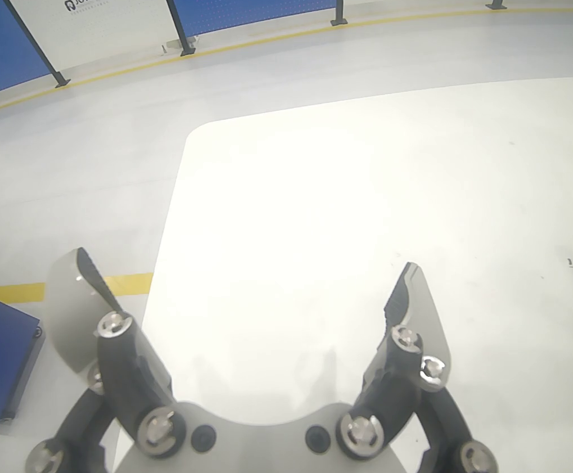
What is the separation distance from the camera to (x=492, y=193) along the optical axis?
0.362 metres

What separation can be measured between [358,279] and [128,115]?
2.463 metres

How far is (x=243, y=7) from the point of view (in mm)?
2524

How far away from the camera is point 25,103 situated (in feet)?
8.565

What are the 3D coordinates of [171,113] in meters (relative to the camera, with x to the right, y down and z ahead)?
(-0.864, -0.927, 2.010)

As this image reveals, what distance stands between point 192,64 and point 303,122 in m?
2.670

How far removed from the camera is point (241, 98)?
2028mm

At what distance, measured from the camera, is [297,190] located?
0.399 meters

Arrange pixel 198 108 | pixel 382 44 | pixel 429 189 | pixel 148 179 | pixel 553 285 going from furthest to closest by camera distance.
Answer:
1. pixel 382 44
2. pixel 198 108
3. pixel 148 179
4. pixel 429 189
5. pixel 553 285

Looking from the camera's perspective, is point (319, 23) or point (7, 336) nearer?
point (7, 336)

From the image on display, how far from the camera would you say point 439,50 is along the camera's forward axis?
7.105 ft

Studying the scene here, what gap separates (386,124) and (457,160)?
0.132m

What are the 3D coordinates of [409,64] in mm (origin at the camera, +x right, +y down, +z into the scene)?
(903, -1259, 2068)

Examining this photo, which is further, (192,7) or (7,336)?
(192,7)

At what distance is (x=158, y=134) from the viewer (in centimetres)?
184.6

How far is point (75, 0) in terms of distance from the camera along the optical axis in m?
2.240

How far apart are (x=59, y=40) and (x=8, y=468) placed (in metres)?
3.536

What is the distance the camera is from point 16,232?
1.409 meters

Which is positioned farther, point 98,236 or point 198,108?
point 198,108

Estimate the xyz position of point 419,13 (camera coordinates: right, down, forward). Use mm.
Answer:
(1274, -2141, 2661)

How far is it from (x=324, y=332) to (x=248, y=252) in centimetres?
13.5

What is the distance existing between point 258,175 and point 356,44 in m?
2.560

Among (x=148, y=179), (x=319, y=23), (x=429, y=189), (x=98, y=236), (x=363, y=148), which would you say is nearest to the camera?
(x=429, y=189)
